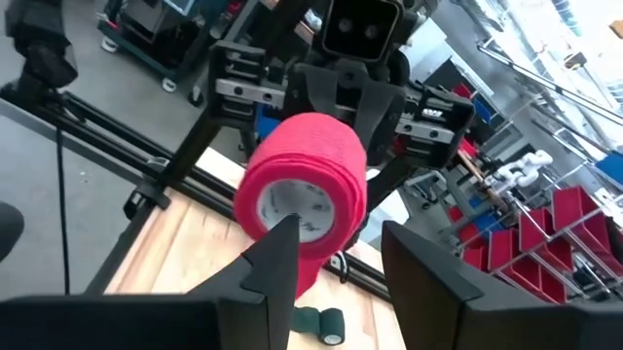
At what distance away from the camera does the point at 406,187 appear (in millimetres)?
3742

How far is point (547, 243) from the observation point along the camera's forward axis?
8.721 ft

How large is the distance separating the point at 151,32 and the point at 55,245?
5.468ft

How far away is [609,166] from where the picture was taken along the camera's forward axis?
251.8 cm

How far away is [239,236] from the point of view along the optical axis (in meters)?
0.626

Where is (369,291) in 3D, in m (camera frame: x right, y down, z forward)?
(0.141, 0.287, 0.788)

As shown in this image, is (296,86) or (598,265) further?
(598,265)

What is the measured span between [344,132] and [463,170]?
426.5cm

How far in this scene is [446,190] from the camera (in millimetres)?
3980

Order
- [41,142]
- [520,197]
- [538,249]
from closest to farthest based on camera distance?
[41,142] < [538,249] < [520,197]

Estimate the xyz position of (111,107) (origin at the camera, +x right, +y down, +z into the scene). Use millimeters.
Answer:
(-1169, -405, 1803)

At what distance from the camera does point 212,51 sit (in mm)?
199

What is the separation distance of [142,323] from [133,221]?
536 millimetres

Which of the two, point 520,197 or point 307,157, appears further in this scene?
point 520,197

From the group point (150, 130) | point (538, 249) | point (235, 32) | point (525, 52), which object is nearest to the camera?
point (150, 130)

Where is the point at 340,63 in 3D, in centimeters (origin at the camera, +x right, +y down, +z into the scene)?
(1.7, -7.3, 20.0)

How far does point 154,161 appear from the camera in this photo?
56.9 centimetres

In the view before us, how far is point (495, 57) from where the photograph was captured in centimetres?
450.9

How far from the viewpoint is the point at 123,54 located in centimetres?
219.4

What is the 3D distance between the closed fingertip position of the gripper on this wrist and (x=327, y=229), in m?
0.011

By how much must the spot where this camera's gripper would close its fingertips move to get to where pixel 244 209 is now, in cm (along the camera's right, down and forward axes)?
(-3.6, -0.6, 0.8)

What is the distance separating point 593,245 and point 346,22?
11.218ft

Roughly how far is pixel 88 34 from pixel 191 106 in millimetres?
786

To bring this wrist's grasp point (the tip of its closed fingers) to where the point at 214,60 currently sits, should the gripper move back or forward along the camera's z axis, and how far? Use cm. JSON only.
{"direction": "forward", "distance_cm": 9.4}

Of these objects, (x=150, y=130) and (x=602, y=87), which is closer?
(x=150, y=130)

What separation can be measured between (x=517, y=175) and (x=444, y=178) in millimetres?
766

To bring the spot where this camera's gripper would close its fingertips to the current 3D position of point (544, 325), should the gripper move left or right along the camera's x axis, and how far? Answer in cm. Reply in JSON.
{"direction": "right", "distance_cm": 2.0}
